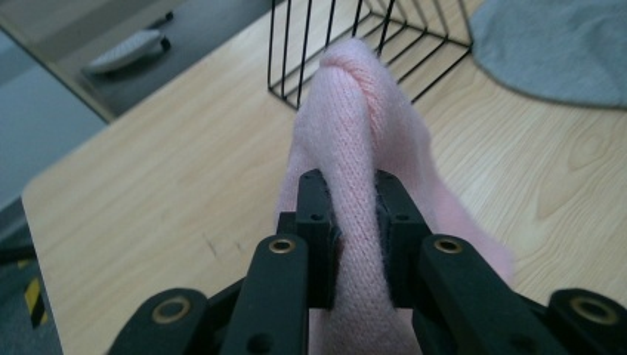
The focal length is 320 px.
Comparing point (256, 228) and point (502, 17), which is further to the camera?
point (502, 17)

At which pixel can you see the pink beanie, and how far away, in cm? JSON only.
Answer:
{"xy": [355, 141], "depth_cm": 9.5}

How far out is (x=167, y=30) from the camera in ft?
6.048

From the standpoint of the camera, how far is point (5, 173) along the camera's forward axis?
3.789 ft

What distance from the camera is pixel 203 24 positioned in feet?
5.878

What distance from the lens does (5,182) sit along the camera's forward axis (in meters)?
1.168

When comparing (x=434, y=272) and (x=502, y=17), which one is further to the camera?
(x=502, y=17)

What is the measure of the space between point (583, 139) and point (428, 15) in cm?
24.6

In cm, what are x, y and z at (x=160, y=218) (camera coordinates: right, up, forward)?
(-16.2, -4.2, 33.7)

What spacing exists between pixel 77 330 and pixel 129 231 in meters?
0.097

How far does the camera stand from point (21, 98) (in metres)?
1.079

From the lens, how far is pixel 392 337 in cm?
8.2

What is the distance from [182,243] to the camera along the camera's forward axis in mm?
313

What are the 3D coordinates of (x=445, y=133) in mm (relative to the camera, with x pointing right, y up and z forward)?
(128, 43, 311)

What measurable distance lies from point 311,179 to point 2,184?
1552 millimetres

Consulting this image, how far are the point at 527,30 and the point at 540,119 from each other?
133 millimetres

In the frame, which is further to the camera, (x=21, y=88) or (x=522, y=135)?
(x=21, y=88)

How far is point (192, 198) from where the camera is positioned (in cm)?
34.1
